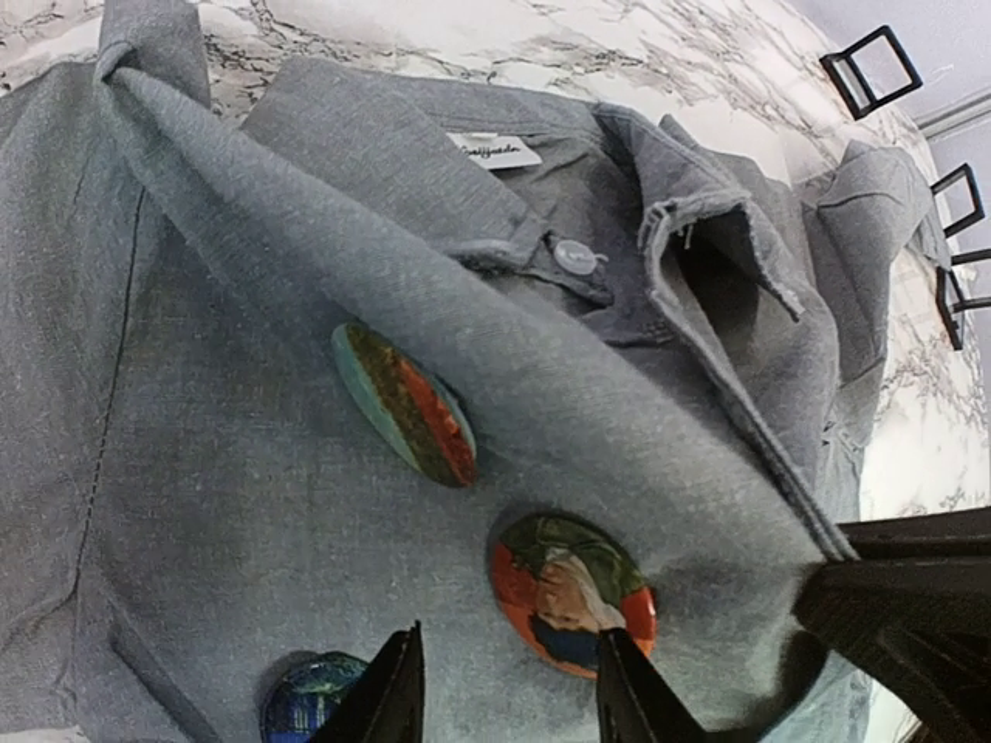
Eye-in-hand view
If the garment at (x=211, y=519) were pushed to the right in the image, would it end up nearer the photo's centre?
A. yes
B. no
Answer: A
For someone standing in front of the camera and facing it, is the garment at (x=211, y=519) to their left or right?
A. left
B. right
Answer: B
